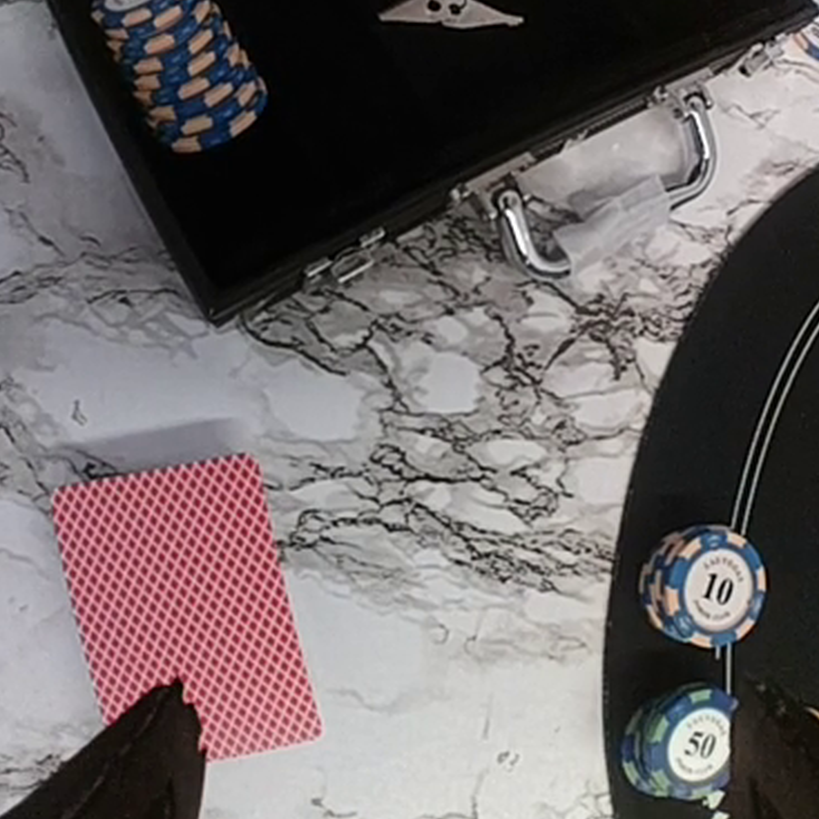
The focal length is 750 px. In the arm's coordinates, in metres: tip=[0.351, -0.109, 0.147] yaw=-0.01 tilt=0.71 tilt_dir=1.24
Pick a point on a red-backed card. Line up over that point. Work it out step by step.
Red-backed card: pixel (170, 556)
Spot straight below the gripper: (348, 610)
Gap right in the picture ~ -0.054 m
Gap up in the picture ~ 0.017 m
Picture right, in the arm's axes = (cos(yaw), sin(yaw)) = (cos(-0.01), sin(-0.01)) = (1.000, -0.010)
Picture up, in the arm's axes = (-sin(yaw), cos(yaw)) = (0.010, 1.000)
Move = gap right * picture right + gap up * picture up = -0.054 * (1.000, -0.010) + 0.017 * (0.010, 1.000) = (-0.054, 0.018) m
Target = tip + move = (0.351, -0.109) + (-0.054, 0.018) = (0.297, -0.091) m
Distance to move = sqrt((-0.054)**2 + 0.018**2) = 0.057 m
Lined up already (within 0.02 m)? 0.057 >= 0.02, so no
